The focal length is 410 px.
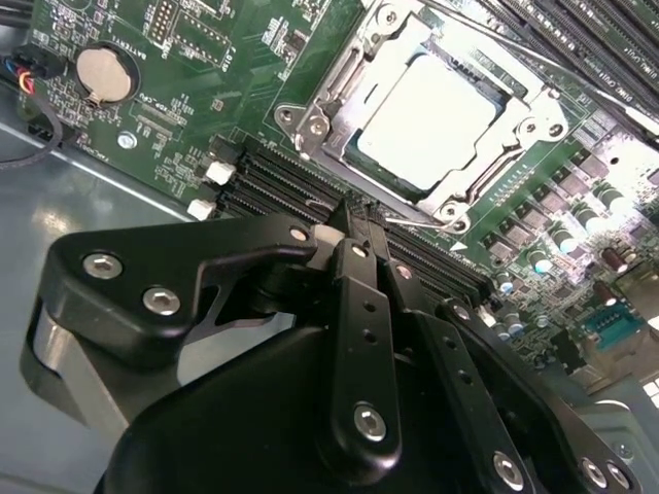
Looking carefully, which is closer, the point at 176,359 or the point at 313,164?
the point at 176,359

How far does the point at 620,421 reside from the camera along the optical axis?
191 millimetres

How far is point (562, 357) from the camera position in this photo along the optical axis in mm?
225

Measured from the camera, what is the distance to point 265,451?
59 mm

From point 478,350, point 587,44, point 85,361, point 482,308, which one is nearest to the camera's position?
point 85,361

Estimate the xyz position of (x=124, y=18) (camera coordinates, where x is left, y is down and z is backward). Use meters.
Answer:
(0.074, -0.082, -0.146)

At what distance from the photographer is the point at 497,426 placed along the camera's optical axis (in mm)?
74

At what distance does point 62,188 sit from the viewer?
0.163 meters

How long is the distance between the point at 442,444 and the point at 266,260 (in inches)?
2.17

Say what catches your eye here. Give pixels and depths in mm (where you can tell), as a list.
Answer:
- cpu cover (336,97): 155 mm
- thin wire locking lever (423,221)
- coin battery (106,73): 152 mm

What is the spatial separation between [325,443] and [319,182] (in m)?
0.131

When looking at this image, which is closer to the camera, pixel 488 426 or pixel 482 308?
pixel 488 426

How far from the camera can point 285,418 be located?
0.213 feet

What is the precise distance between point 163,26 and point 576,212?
18.9 centimetres

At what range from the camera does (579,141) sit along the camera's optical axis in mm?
166

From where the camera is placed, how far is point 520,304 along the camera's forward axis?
0.220 metres

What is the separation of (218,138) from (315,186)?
0.149 feet

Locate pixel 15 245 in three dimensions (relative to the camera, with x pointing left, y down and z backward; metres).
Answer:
(0.144, 0.000, -0.187)
